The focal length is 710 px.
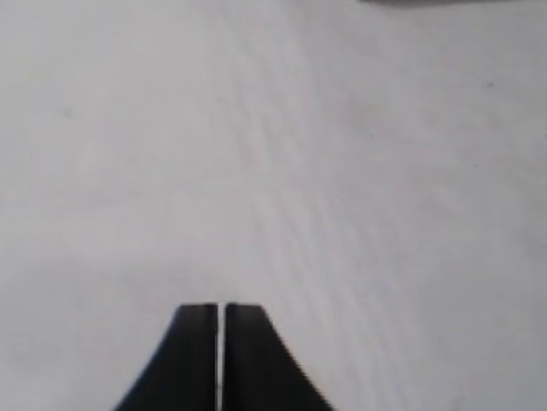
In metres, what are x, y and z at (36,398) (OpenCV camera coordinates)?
(-0.075, 0.061, 0.227)

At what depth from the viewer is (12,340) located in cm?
23.6

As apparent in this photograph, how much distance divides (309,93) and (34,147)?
123mm

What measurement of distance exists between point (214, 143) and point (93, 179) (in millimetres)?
53

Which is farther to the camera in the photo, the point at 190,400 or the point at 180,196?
the point at 180,196

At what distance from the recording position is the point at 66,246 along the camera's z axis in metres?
0.26

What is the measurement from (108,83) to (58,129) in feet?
0.11

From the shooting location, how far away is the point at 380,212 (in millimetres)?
292

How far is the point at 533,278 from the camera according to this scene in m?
0.29

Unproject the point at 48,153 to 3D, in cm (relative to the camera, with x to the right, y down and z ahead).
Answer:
(-9.0, -2.1, 28.1)

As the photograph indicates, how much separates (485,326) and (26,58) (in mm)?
217

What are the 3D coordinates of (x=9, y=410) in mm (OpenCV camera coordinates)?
(-83, 64, 223)

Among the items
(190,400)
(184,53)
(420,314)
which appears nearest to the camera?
(190,400)

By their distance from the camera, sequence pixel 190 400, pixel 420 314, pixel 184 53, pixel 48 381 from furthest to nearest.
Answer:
pixel 184 53 > pixel 420 314 > pixel 48 381 > pixel 190 400

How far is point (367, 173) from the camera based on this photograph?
0.993 ft

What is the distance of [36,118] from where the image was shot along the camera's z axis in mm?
290

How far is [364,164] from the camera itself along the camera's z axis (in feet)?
1.00

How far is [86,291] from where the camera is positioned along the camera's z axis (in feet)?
0.82

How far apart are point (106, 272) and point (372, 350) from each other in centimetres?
9.8

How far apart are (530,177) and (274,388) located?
10.02 inches

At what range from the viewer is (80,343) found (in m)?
0.24

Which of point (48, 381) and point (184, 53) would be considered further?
point (184, 53)

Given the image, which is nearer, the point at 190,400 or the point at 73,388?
the point at 190,400
